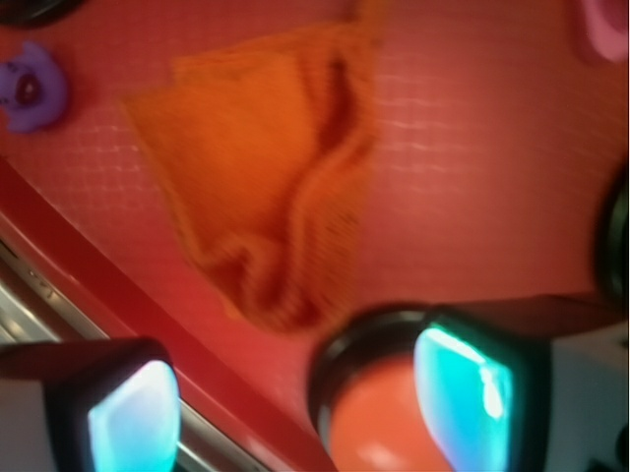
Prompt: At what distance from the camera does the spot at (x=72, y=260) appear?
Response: 4.8 inches

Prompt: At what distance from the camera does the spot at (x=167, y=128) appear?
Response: 3.3 inches

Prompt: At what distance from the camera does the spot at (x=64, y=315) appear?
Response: 5.1 inches

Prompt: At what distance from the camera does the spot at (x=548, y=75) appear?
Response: 4.4 inches

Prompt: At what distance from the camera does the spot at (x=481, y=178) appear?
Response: 4.7 inches

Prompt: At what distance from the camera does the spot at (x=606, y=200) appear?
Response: 4.7 inches

